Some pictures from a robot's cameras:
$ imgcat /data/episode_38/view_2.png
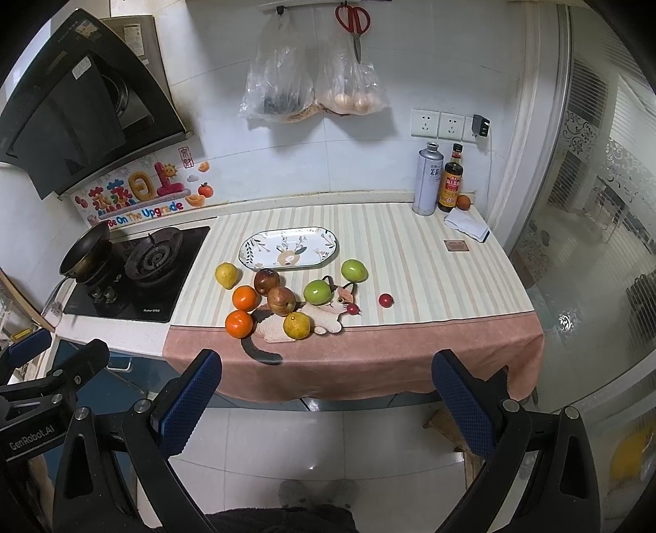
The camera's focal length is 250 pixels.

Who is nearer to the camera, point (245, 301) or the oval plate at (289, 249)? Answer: point (245, 301)
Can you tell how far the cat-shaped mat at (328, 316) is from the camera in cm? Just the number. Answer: 58.3
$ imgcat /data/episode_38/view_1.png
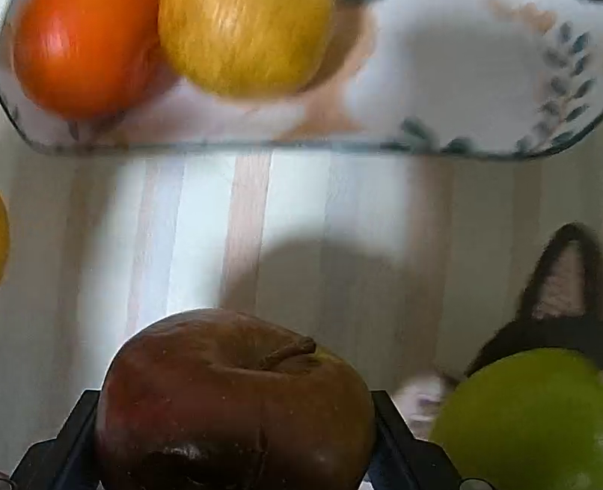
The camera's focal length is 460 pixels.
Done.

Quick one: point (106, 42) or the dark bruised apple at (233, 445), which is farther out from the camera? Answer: point (106, 42)
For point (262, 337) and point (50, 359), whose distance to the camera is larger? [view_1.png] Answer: point (50, 359)
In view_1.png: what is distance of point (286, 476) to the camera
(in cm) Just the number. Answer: 7.6
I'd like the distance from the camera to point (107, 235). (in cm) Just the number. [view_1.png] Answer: 18.4
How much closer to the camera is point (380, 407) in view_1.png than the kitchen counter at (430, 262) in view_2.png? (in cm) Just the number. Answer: 56.3
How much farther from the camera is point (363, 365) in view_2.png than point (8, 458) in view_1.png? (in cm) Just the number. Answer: 32.6
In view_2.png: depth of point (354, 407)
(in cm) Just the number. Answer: 108.7
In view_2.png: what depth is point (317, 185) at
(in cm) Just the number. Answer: 83.2
